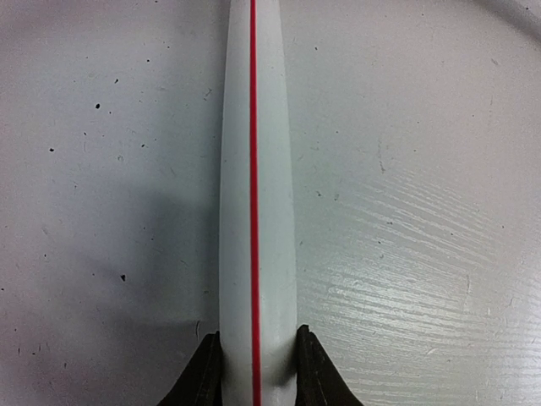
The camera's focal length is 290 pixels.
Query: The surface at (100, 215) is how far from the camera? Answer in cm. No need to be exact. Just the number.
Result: 12
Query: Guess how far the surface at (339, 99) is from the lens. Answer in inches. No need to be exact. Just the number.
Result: 5
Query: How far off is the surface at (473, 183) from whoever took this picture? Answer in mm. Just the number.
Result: 116
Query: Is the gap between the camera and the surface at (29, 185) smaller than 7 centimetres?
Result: No.
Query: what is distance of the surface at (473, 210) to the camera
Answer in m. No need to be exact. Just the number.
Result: 0.11
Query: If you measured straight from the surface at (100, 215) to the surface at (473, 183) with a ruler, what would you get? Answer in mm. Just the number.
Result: 179
